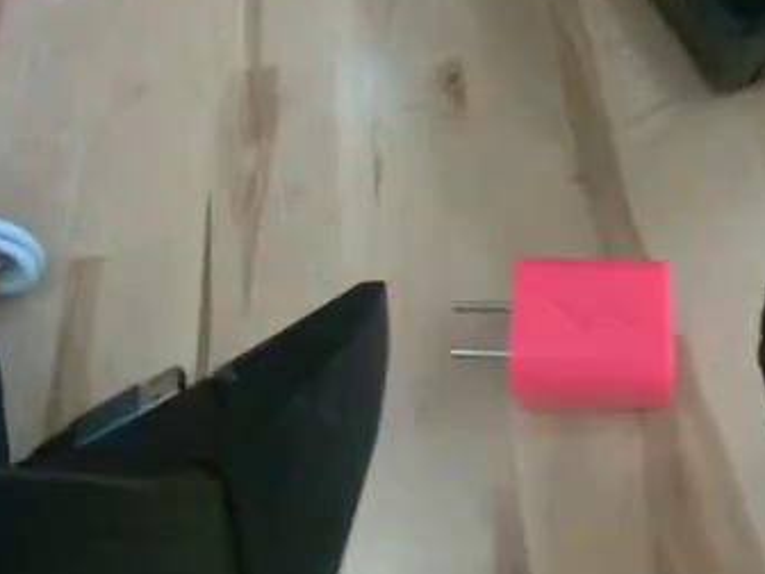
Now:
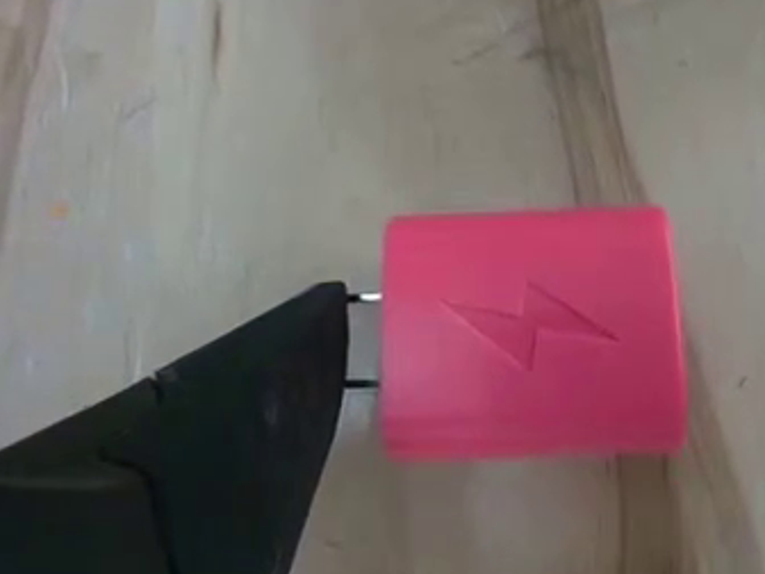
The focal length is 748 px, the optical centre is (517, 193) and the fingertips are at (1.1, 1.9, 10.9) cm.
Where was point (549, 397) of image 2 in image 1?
[602, 352]
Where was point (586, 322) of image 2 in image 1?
[620, 316]
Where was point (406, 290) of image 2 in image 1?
[526, 294]
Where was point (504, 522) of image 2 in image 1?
[574, 459]
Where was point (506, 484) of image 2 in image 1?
[576, 437]
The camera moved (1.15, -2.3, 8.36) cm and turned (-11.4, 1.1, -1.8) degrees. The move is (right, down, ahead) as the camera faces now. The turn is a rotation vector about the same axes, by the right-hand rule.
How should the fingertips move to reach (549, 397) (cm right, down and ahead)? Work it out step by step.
Same point in image 1: (602, 352)
Lens distortion: small
Corrected for the turn = (602, 352) rotated by (11.4, -1.1, 1.8) degrees = (583, 203)
Shift in y = 203 − 397 = -194 px
Pixels from centre = 203 − 193 = 10 px
Depth = (focal length × move down − pixels from centre × move ahead) ÷ shift = (748 × (-2.3) − 10 × 8.36) ÷ (-194) = (-1720.4 − 83.6) ÷ (-194) = -1804 ÷ (-194) = 9.3 cm
Right of the camera = (x − centre x) × depth ÷ focal length = (549 − 517) × 9.3 ÷ 748 = 0.4 cm
Down from the camera = (y − centre y) × depth ÷ focal length = (397 − 193) × 9.3 ÷ 748 = 2.5 cm
Offset = (right, down, depth) − fingertips = (0.4, 2.5, 9.3) − (1.1, 1.9, 10.9) = (-0.7, 0.6, -1.6) cm
If I closed now, would that point be between the fingertips? yes
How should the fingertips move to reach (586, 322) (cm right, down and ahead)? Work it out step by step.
Same point in image 1: (620, 316)
Lens distortion: small
Corrected for the turn = (620, 316) rotated by (11.4, -1.1, 1.8) degrees = (603, 169)
Shift in y = 169 − 322 = -153 px
Pixels from centre = 169 − 193 = -24 px
Depth = (focal length × move down − pixels from centre × move ahead) ÷ shift = (748 × (-2.3) − (-24) × 8.36) ÷ (-153) = (-1720.4 − (-200.64)) ÷ (-153) = -1519.76 ÷ (-153) = 9.9 cm
Right of the camera = (x − centre x) × depth ÷ focal length = (586 − 517) × 9.9 ÷ 748 = 0.9 cm
Down from the camera = (y − centre y) × depth ÷ focal length = (322 − 193) × 9.9 ÷ 748 = 1.7 cm
Offset = (right, down, depth) − fingertips = (0.9, 1.7, 9.9) − (1.1, 1.9, 10.9) = (-0.2, -0.2, -1.0) cm
If I closed now, would that point be between the fingertips? yes
